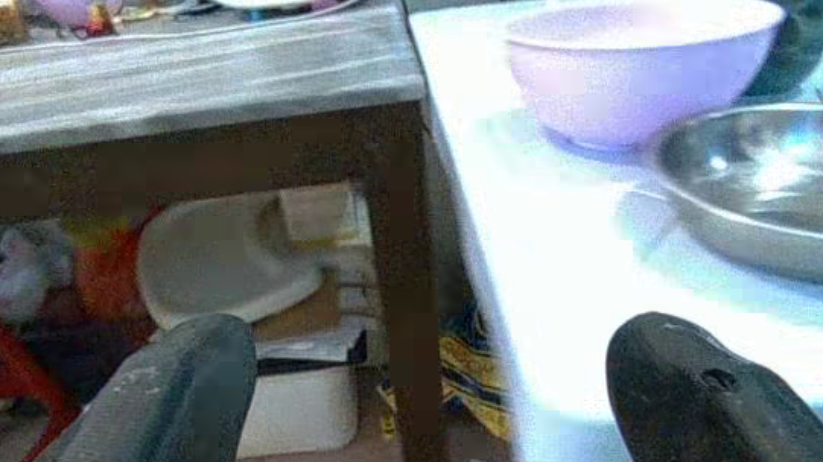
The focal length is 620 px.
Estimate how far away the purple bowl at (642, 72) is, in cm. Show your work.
True size ≈ 12.2 cm
Edge pixels: (514, 78), (760, 67)
Size in the image = √((760 - 514)² + (78 - 67)²) = 246 px
Distance = focal length × true size / size in the image = 620 × 12.2 / 246 = 30.7 cm
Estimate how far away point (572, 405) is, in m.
0.191
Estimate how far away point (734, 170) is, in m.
0.285
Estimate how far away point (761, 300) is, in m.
0.220
